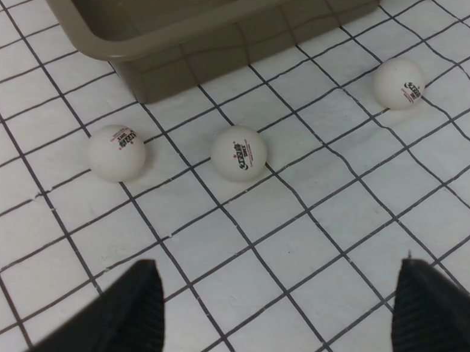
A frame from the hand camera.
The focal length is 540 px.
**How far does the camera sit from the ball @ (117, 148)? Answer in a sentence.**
It's 0.366 metres away.

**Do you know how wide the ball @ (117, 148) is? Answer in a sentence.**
It's about 0.039 metres across.

